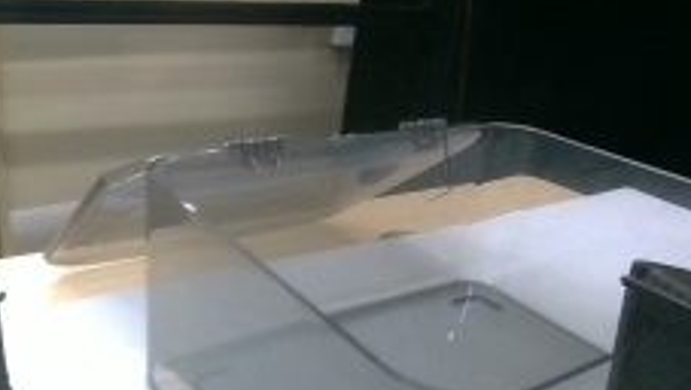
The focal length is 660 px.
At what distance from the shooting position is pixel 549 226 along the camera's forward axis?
0.380 metres

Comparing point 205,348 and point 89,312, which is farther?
point 89,312

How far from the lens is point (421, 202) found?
0.375 meters

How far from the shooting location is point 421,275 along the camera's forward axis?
0.400 m

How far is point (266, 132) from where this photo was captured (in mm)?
1784

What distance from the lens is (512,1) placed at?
146.4 cm

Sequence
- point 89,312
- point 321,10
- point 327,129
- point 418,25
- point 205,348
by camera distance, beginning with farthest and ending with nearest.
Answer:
point 327,129 → point 418,25 → point 321,10 → point 89,312 → point 205,348

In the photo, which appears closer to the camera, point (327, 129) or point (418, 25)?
point (418, 25)

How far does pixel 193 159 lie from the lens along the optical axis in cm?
26.8

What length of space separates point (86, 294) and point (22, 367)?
7.2 cm

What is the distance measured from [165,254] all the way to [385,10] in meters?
1.229

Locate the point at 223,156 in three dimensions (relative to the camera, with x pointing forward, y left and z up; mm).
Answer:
(279, 52, 16)

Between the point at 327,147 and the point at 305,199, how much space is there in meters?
0.027

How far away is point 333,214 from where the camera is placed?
1.103 ft

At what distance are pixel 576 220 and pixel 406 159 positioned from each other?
0.313 feet

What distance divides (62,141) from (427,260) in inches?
48.23

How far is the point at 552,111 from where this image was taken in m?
1.448

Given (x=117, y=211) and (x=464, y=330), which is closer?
(x=117, y=211)

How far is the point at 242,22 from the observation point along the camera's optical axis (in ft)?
3.859

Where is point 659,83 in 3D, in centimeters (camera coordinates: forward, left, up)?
(127.8, -54.2, 19.1)

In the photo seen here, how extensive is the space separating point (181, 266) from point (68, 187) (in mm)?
1363

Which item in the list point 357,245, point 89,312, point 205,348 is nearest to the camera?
point 205,348

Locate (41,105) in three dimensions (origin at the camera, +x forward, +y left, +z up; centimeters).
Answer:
(135.1, 64.9, 19.5)
